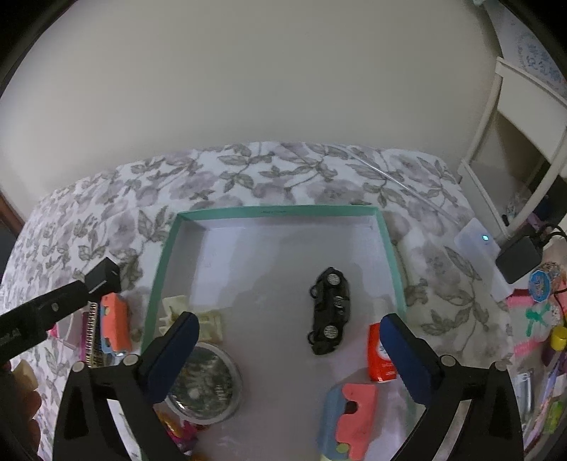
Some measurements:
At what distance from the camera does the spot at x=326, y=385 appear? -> Approx. 15.7 centimeters
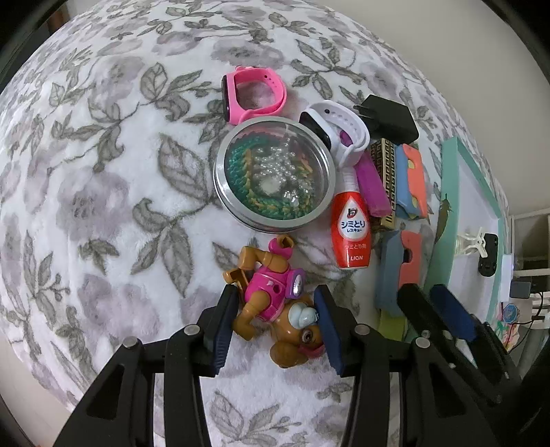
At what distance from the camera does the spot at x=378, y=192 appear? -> Approx. 13.6 centimeters
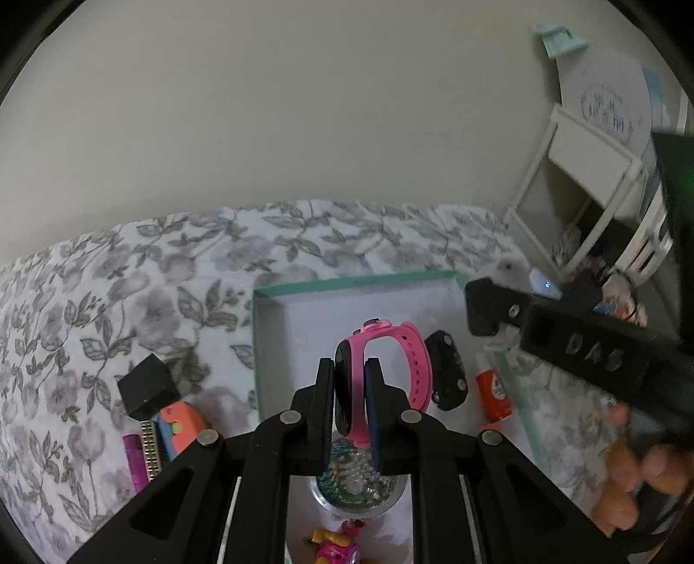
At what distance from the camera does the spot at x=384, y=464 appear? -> Approx. 6.2 centimeters
